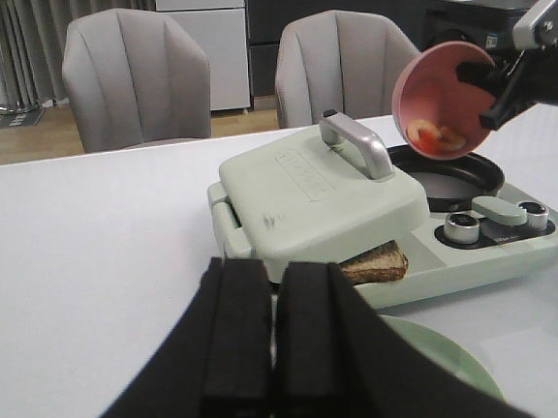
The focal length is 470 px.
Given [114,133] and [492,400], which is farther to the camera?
[114,133]

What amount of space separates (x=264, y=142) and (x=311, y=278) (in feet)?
2.680

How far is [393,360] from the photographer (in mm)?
75

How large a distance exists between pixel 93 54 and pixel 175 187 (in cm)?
106.5

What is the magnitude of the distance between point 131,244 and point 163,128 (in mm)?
1251

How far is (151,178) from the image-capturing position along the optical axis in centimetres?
78.8

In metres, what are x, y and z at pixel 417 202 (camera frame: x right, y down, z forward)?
(0.122, -0.006, 0.420)

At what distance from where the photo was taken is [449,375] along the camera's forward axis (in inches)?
2.82

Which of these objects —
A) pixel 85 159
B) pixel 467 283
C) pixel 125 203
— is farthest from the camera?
pixel 85 159

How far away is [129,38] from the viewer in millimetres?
1661

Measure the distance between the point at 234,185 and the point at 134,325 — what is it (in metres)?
0.181

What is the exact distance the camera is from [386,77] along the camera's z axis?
1454 millimetres

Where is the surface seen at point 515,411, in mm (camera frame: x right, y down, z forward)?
(31, 26, 64)

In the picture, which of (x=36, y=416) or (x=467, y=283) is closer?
(x=36, y=416)

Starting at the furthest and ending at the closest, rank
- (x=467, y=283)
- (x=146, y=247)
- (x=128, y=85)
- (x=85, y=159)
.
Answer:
(x=128, y=85) → (x=85, y=159) → (x=146, y=247) → (x=467, y=283)

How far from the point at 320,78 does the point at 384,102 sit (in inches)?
8.51

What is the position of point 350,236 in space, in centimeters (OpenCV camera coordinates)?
(6.1, 2.4, 41.2)

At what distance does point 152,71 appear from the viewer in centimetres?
169.5

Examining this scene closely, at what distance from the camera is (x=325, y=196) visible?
457 mm

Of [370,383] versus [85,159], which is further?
[85,159]

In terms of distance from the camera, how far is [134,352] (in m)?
0.453

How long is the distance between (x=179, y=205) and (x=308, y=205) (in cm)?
30.6

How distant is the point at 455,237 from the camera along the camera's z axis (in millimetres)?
481
